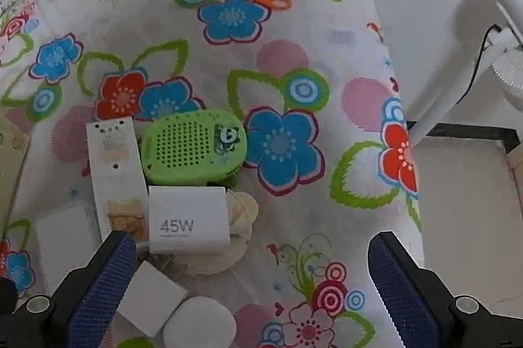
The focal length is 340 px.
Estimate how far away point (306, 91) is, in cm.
32.2
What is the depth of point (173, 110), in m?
0.314
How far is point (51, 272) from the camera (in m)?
0.213
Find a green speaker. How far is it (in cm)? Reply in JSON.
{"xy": [195, 145], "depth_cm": 28.3}
